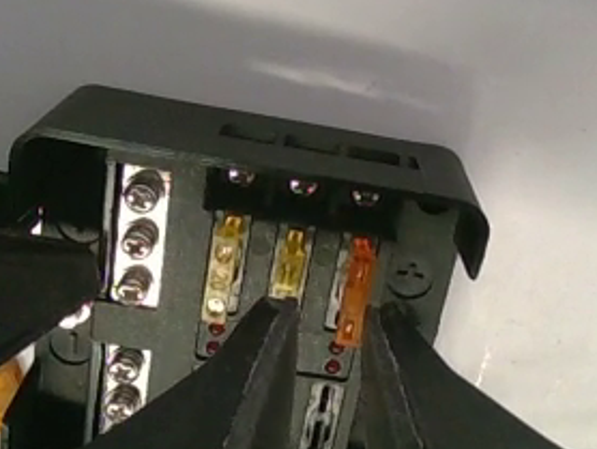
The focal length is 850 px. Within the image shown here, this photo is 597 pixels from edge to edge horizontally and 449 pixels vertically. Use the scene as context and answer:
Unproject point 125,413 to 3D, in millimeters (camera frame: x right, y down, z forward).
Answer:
(-36, 40, 182)

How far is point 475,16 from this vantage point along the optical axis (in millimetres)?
171

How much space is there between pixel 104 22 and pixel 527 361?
0.410 feet

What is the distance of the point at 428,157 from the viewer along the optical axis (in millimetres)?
172

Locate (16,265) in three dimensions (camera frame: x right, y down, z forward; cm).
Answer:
(-4.8, 0.7, 14.8)

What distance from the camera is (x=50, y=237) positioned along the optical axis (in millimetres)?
161

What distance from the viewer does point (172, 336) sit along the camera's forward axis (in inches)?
6.91

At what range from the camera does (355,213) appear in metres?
0.165

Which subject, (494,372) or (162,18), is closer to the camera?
(162,18)

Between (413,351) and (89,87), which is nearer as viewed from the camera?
(413,351)

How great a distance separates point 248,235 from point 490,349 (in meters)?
0.073

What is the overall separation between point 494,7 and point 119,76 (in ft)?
0.261

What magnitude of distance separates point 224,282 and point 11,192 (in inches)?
1.69

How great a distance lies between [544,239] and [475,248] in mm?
40

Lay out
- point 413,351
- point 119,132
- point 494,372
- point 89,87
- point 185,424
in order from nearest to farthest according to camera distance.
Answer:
point 185,424
point 413,351
point 119,132
point 89,87
point 494,372

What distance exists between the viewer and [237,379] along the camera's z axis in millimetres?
102

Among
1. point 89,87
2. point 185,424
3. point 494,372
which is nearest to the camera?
point 185,424

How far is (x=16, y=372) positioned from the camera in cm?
20.7

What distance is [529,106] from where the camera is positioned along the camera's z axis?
0.178 metres

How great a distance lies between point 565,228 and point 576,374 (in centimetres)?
4.0

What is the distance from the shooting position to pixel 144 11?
0.174 meters

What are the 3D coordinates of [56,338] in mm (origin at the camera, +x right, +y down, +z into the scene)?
(-51, 24, 184)

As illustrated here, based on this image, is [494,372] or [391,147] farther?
[494,372]
